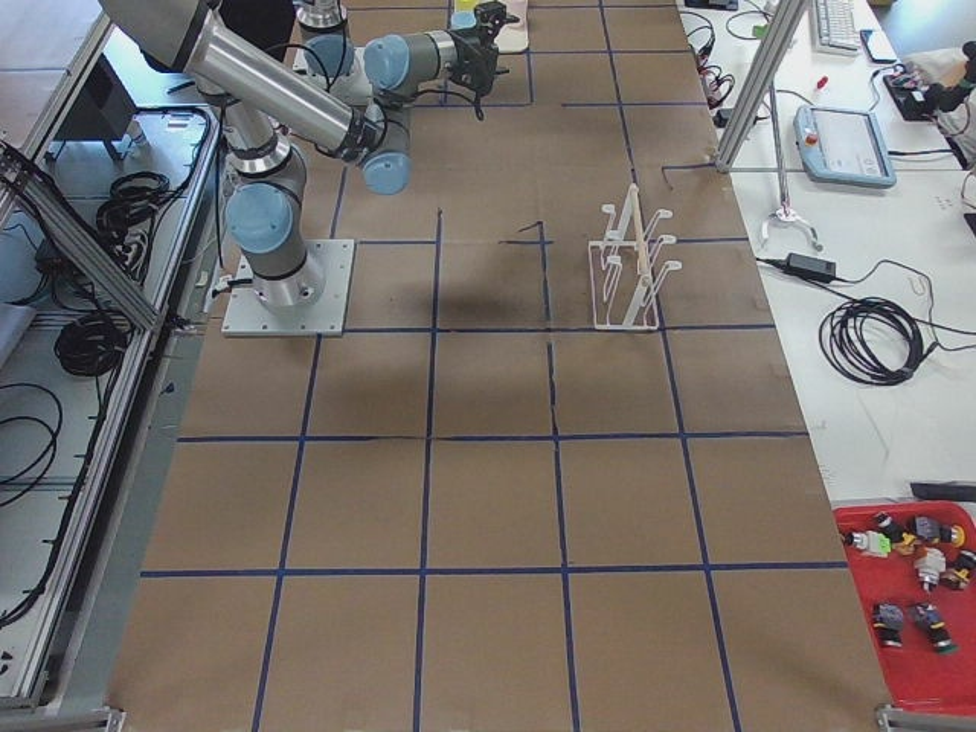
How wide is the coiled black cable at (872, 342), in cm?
19.6
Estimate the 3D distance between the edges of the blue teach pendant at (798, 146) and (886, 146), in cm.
22.9
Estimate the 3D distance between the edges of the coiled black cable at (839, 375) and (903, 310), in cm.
23.8
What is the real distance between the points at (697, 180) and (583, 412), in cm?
70.4
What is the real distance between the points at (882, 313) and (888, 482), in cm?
40.5
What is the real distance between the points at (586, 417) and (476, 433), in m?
0.21
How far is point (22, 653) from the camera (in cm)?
146.4
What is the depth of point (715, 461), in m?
1.03
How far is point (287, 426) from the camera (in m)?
1.07
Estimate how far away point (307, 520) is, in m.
0.98
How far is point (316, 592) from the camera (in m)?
0.93
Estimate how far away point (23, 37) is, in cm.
164.5
